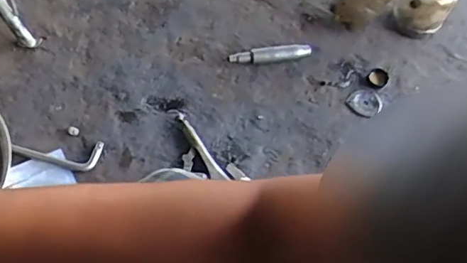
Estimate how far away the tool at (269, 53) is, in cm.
107.0
